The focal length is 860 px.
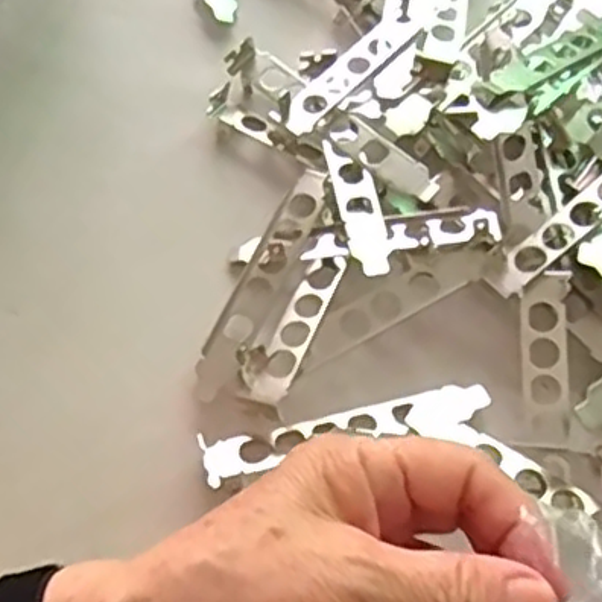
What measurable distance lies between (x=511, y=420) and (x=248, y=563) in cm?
14.9

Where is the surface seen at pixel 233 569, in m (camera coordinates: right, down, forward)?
(-0.020, 0.080, 0.259)

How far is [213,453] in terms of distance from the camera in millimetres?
354

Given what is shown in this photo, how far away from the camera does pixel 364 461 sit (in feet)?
0.936

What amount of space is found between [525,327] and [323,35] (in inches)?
7.44

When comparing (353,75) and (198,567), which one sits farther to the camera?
(353,75)

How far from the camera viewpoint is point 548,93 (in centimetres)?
39.9

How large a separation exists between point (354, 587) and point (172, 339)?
158 millimetres

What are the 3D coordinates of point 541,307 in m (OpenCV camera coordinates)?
(0.103, 0.003, 0.373)

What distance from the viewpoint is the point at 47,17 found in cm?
43.3

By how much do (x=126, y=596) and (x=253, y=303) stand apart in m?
0.145

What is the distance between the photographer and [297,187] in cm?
39.4

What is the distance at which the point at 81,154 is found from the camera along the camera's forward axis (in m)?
0.412

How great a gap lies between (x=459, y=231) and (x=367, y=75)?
93 millimetres

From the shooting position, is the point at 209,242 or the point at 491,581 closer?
the point at 491,581

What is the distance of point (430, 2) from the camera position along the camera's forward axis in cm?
42.8

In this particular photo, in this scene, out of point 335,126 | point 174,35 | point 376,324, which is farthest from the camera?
point 174,35

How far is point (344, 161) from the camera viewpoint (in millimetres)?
398

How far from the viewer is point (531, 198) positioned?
38.5 cm

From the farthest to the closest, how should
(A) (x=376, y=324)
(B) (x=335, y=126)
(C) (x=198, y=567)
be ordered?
(B) (x=335, y=126), (A) (x=376, y=324), (C) (x=198, y=567)

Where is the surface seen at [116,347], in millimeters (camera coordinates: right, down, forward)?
(-82, 21, 382)

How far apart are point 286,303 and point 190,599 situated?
150mm

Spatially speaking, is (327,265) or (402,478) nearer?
(402,478)
